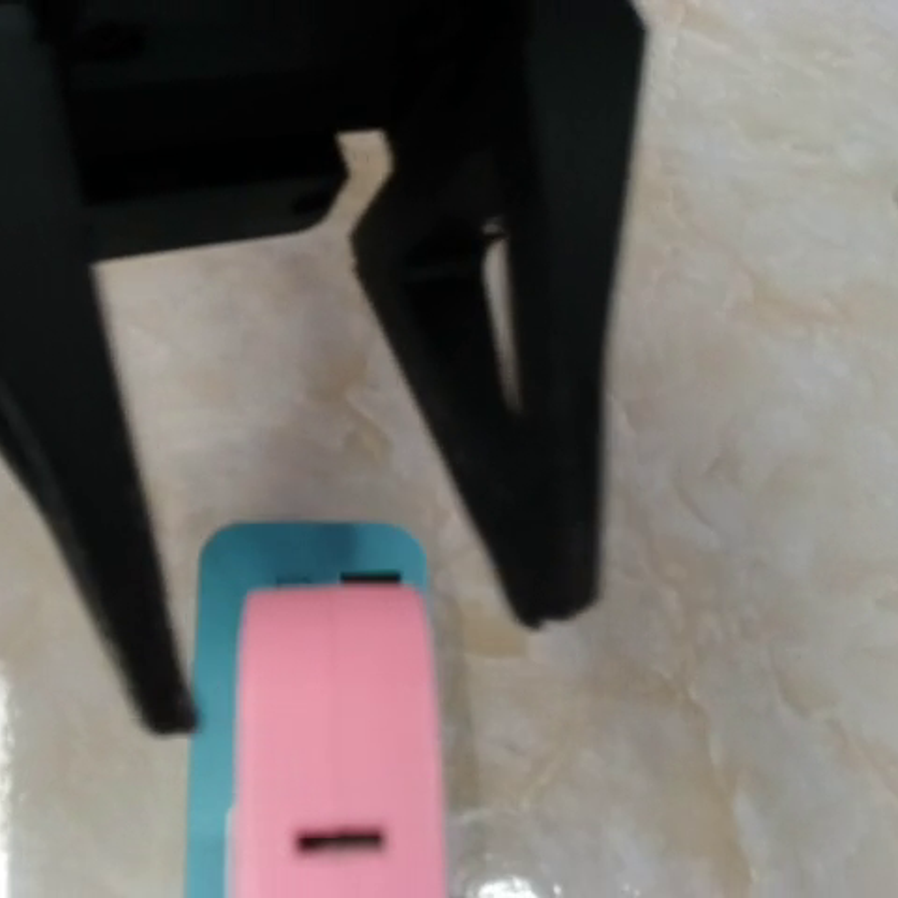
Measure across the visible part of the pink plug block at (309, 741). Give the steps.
Real span ≈ 1.6 cm
Edges: (236, 741), (438, 741)
Span in the image = 438 − 236 = 202 px
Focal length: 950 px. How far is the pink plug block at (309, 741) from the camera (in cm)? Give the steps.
Distance from the camera = focal length × real span / span in the image = 950 × 1.6 / 202 = 7.5 cm
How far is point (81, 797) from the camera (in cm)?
19.8
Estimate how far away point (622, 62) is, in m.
0.110
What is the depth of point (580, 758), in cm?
20.8
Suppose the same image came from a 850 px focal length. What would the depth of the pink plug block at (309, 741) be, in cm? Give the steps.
Distance from the camera = focal length × real span / span in the image = 850 × 1.6 / 202 = 6.7 cm
